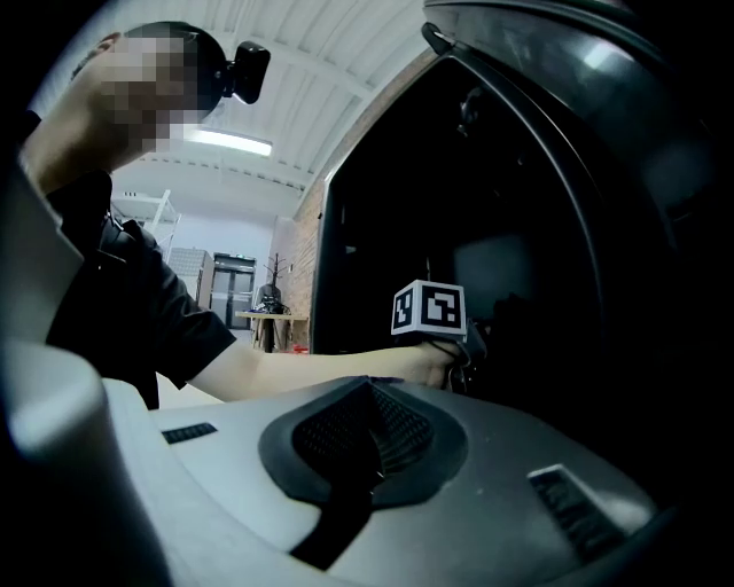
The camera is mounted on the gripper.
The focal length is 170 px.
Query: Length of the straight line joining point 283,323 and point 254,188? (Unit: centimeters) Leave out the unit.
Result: 217.1
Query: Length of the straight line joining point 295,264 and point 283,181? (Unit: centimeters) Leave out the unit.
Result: 144.7
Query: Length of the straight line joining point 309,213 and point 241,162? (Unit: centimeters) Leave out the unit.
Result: 144.2
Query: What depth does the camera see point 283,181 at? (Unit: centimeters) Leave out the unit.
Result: 231.3
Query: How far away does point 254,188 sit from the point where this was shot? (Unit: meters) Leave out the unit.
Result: 2.215
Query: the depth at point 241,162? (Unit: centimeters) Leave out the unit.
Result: 181.5
